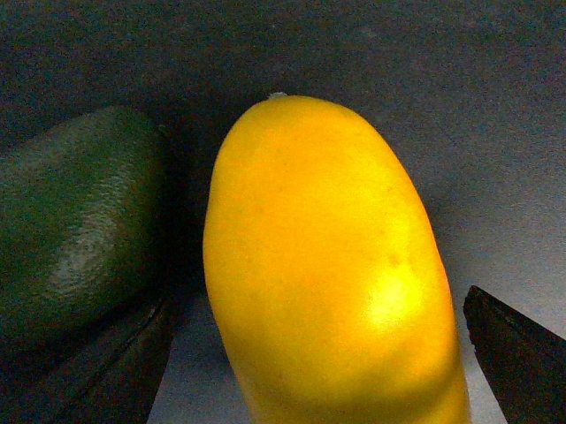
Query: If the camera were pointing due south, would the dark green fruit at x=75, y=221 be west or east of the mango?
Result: east
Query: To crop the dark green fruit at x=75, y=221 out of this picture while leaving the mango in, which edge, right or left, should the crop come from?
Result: left
